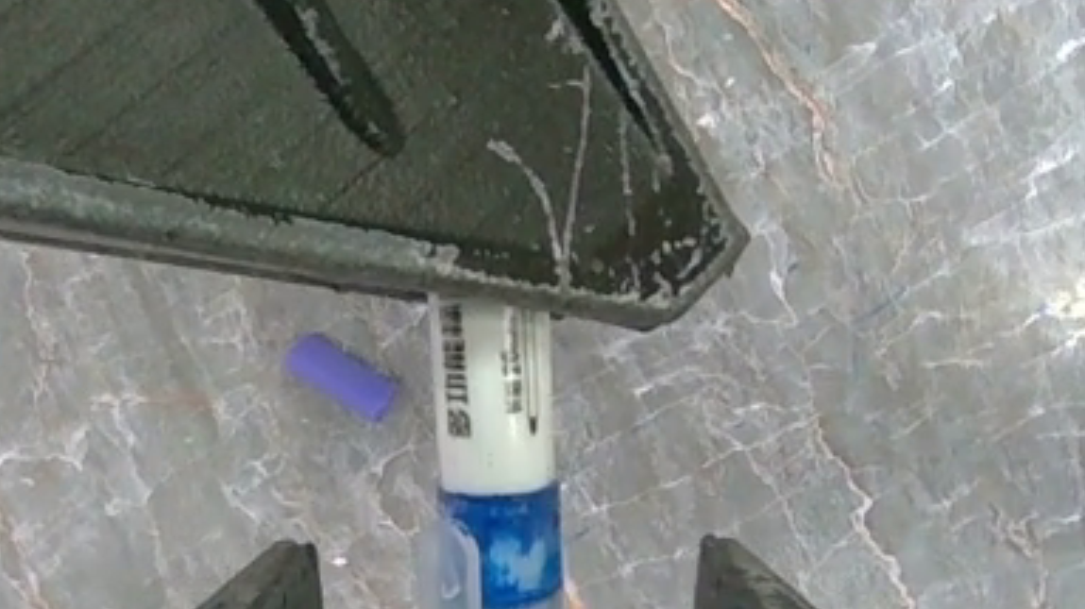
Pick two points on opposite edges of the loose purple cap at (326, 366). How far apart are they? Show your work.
True span ≈ 3.2 cm
Edge pixels: (292, 345), (389, 405)
Apparent span = √((389 − 292)² + (405 − 345)²) = 114 px
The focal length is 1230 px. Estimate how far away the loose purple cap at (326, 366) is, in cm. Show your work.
Depth = focal length × true span / apparent span = 1230 × 3.2 / 114 = 34.5 cm
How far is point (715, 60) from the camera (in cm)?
29.9
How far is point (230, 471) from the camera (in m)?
0.363
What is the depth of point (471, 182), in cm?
10.3
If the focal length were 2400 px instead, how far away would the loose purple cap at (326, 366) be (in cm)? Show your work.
Depth = focal length × true span / apparent span = 2400 × 3.2 / 114 = 67.4 cm
